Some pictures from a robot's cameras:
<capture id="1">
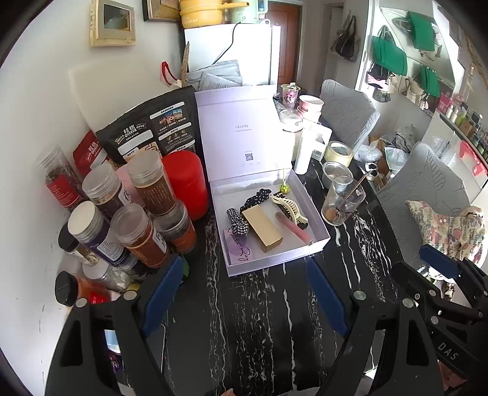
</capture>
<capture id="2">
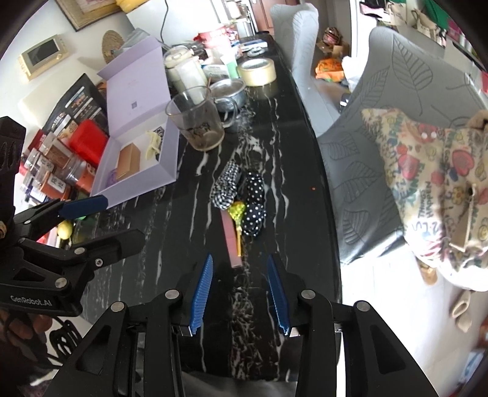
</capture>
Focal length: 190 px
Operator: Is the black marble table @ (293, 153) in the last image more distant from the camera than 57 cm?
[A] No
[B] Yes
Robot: A
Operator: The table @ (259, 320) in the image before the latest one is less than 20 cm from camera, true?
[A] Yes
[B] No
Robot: B
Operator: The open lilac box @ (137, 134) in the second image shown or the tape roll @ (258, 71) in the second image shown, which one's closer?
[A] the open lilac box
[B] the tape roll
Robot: B
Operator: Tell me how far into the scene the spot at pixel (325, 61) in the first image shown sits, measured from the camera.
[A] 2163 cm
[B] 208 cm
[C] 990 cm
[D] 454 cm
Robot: B
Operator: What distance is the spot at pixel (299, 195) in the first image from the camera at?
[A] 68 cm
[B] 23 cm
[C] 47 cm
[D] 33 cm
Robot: C
